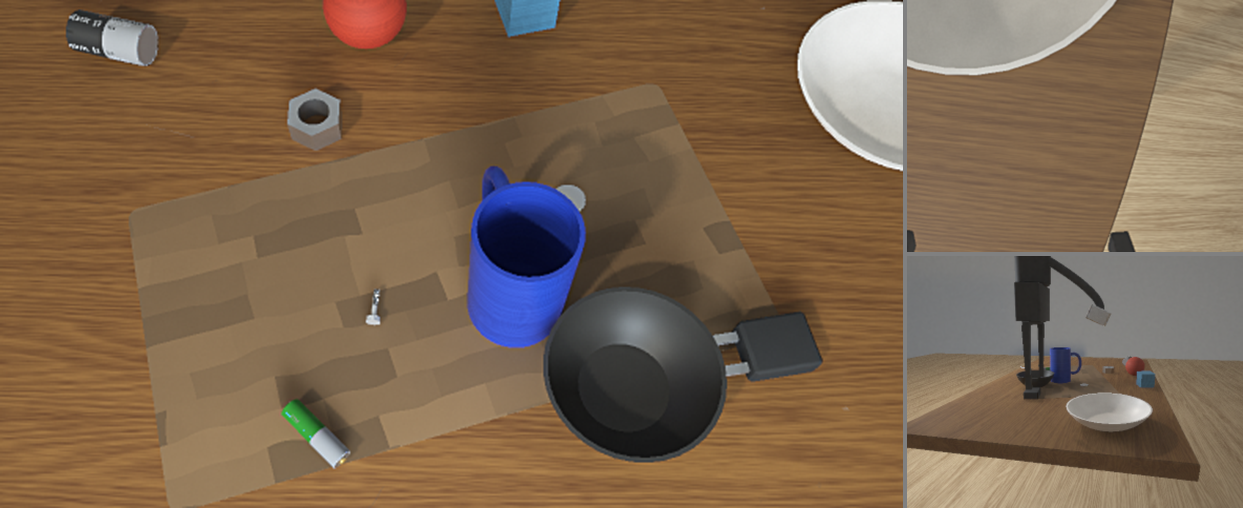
Depth estimate for point 1043,90, please. (in cm) Round it. Along the camera's viewing axis, point 1043,90 is 21 centimetres out.
Depth estimate for point 1218,202, please. (in cm) Round it. Along the camera's viewing axis, point 1218,202 is 119 centimetres out.
Depth estimate for point 987,139, please. (in cm) Round it. Along the camera's viewing axis, point 987,139 is 22 centimetres out.
Depth estimate for point 1191,4, please. (in cm) Round it. Along the camera's viewing axis, point 1191,4 is 86 centimetres out.
If you measured straight from point 1191,4 to point 1043,90 with a ruler, what would you get? (in cm) Round it. The 3D distance between point 1191,4 and point 1043,90 comes to 78 centimetres.
